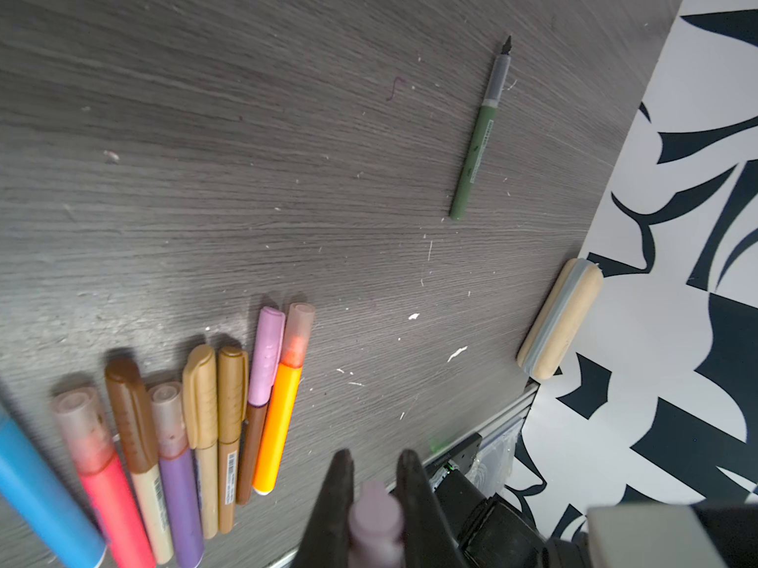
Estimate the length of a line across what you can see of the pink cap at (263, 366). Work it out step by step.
True span ≈ 6.1 cm
Edges: (257, 406), (274, 308)
Span in pixels = √((274 - 257)² + (406 - 308)²) = 99 px
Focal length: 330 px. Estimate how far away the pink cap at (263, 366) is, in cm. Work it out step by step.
Distance from the camera = focal length · true span / span in pixels = 330 · 6.1 / 99 = 20.3 cm
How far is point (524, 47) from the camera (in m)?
0.255
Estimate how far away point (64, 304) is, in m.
0.131
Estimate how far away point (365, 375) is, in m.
0.278
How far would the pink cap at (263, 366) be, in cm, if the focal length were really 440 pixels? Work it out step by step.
Distance from the camera = focal length · true span / span in pixels = 440 · 6.1 / 99 = 27.1 cm
